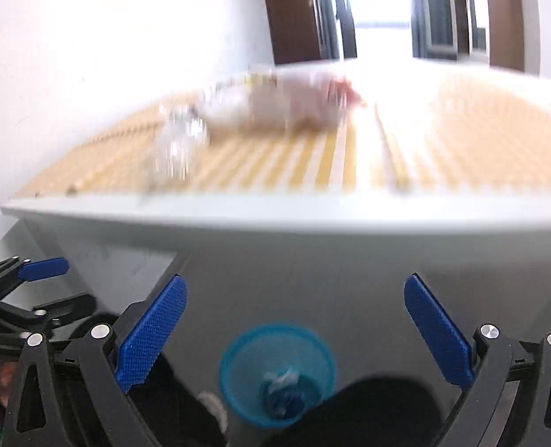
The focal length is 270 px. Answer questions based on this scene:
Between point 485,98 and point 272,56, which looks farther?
point 272,56

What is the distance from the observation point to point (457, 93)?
0.38 meters

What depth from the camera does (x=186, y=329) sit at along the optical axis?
940 mm

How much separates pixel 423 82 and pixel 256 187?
0.51 meters

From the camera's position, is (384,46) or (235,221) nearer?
(235,221)

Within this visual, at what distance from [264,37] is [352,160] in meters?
2.36

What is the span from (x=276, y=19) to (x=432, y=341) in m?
2.69

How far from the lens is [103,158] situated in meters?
0.38

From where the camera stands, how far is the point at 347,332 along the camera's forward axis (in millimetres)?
828

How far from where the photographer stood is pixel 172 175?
9.90 inches

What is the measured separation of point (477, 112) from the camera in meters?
0.28

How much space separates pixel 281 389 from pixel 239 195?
0.73m

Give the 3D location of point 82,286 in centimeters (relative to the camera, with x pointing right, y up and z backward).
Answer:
(-51.0, -17.5, -57.1)

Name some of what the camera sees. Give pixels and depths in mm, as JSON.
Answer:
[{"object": "yellow-checked cloth", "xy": [450, 143], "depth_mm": 212}]

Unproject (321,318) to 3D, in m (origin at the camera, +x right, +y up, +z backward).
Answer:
(0.154, -0.332, -0.897)

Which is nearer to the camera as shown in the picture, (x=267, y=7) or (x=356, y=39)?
(x=267, y=7)

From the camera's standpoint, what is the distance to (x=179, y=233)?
20.6 centimetres

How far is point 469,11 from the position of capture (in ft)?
4.88
